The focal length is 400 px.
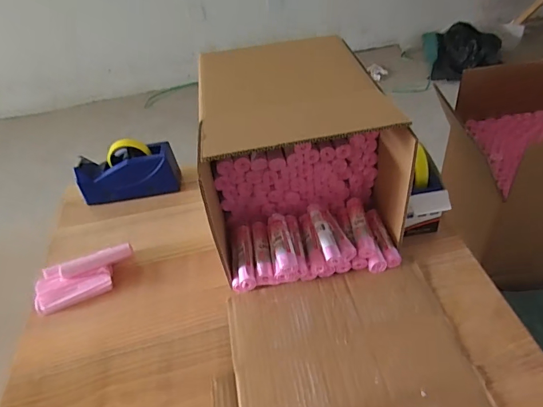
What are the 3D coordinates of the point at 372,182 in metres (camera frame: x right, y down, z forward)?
(0.191, -0.039, 0.746)

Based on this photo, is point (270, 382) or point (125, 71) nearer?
point (270, 382)

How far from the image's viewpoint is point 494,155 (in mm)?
861

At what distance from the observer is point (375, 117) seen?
537 mm

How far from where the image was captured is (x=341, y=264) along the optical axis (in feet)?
2.241

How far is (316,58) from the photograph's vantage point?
0.731 metres

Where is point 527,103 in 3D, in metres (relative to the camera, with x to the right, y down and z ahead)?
(0.627, -0.246, 0.949)

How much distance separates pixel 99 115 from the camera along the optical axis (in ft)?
6.941

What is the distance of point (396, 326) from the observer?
0.600 meters

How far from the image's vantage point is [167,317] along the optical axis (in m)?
0.666

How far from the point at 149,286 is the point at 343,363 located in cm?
35.8

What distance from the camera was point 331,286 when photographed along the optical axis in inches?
26.53

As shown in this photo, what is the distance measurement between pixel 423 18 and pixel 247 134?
228.2cm

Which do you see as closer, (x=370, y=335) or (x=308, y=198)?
(x=370, y=335)

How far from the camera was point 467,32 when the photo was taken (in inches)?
88.16

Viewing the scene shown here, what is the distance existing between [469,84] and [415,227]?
41.6 centimetres

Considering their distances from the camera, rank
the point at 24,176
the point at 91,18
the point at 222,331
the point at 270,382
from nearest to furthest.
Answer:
the point at 270,382
the point at 222,331
the point at 24,176
the point at 91,18

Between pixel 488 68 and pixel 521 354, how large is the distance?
0.631m

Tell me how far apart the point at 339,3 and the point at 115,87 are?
1360 millimetres

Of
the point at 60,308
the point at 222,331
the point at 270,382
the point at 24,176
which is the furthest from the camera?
the point at 24,176

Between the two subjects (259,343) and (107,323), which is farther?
(107,323)

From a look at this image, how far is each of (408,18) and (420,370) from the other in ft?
7.667

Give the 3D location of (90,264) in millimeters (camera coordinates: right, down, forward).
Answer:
(-315, 107, 727)
